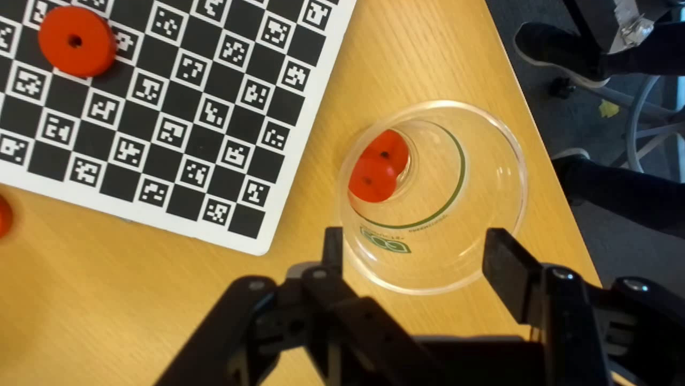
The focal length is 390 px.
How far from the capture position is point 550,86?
1360mm

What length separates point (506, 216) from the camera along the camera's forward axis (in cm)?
19.5

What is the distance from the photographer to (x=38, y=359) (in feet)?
0.938

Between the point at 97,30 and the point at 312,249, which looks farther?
the point at 312,249

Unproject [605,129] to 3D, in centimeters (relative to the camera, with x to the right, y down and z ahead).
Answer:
(95.6, -24.1, 143.8)

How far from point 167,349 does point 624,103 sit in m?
1.605

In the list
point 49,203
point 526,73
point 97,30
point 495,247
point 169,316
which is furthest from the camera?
point 526,73

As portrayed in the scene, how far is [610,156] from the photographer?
1465mm

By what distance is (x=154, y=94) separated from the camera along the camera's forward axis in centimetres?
23.7

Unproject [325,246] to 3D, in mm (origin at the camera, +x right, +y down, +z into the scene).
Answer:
(-7, 19, 142)

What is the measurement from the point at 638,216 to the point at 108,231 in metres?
1.079

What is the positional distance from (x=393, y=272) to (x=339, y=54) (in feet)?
0.496

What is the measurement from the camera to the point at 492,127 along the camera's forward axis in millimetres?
176

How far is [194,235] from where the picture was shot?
0.845ft

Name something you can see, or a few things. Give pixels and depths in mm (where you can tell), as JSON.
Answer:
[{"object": "clear plastic cup", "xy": [481, 206]}, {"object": "checkered board", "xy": [176, 129], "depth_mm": 243}]

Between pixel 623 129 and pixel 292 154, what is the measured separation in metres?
1.612

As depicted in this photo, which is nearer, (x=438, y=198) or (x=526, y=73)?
(x=438, y=198)

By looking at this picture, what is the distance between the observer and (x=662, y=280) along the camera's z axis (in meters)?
1.615
